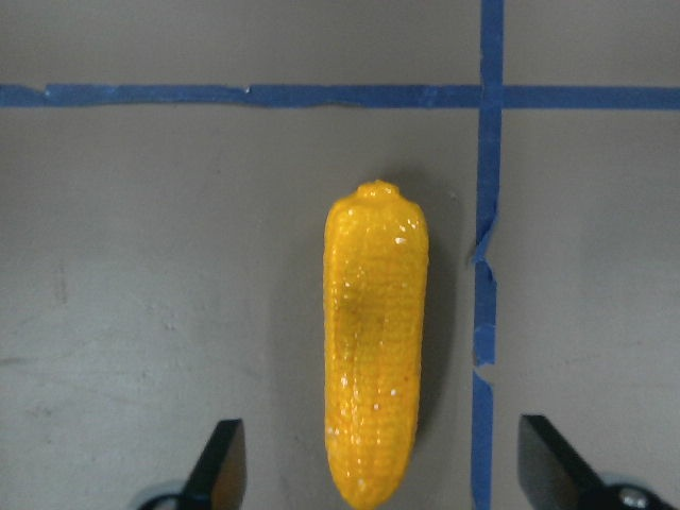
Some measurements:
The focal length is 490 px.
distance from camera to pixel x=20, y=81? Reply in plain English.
Pixel x=20, y=81 appears at a camera distance of 0.209 meters.

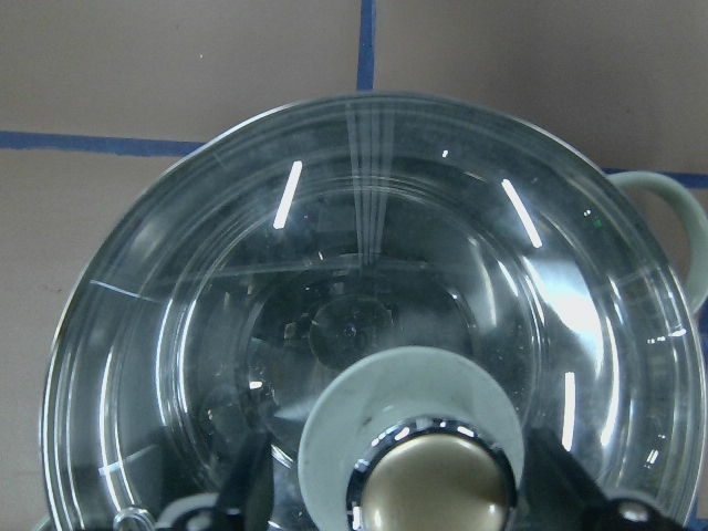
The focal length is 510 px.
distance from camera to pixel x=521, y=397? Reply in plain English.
Pixel x=521, y=397 appears at a camera distance of 0.263 meters.

